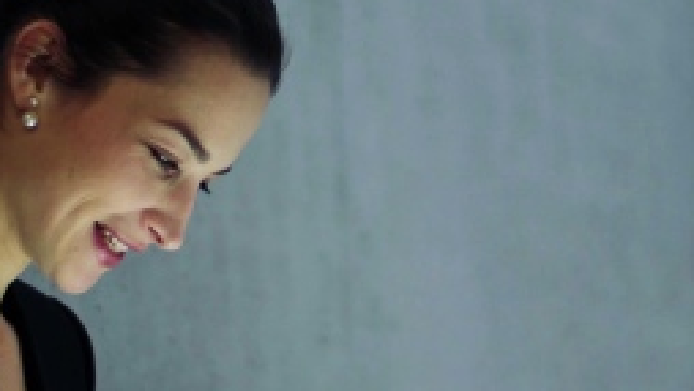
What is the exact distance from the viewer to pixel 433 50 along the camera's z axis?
9.14 ft

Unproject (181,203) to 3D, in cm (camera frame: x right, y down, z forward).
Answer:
(-13, 1, 141)

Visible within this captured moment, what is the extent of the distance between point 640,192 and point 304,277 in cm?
149

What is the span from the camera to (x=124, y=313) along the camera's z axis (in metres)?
1.97

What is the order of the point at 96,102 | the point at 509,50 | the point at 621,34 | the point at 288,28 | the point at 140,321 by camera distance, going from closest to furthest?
the point at 96,102, the point at 140,321, the point at 288,28, the point at 509,50, the point at 621,34

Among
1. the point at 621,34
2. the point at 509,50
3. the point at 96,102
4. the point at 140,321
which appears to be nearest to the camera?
the point at 96,102

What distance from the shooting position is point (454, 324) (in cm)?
274

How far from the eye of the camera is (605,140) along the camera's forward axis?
3504mm

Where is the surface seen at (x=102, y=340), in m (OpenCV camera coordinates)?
(-0.27, 0.16, 1.92)

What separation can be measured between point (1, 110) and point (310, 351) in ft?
3.37

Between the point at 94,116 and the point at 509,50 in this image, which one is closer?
the point at 94,116

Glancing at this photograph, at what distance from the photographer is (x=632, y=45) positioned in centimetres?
370

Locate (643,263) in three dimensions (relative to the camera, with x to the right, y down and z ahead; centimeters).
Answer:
(61, 14, 363)

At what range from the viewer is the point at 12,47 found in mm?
1376

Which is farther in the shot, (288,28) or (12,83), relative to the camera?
(288,28)

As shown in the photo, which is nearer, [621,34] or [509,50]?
[509,50]

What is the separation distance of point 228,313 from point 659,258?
1.75 m

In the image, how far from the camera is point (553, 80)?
10.8 ft

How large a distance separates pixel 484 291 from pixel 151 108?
1.58m

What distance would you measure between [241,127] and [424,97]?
1323mm

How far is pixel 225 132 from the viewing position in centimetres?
141

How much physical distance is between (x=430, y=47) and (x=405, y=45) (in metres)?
0.10

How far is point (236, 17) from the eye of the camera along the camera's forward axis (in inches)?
55.4
